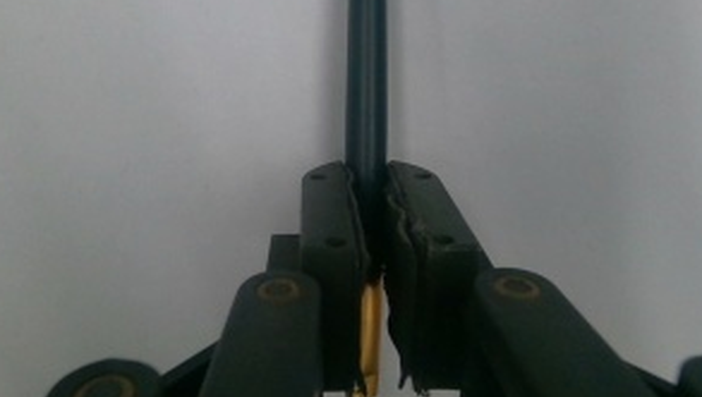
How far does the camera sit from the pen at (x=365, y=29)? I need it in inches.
Roughly 3.7 in from the viewpoint.

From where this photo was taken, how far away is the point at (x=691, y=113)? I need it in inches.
Around 4.8 in.

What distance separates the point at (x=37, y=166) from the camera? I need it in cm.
Roughly 11.3 cm from the viewpoint.

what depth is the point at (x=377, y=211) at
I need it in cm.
Roughly 9.4 cm.

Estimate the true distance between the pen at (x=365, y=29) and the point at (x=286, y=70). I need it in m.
Best guess: 0.025 m.

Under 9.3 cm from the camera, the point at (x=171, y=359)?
Nope

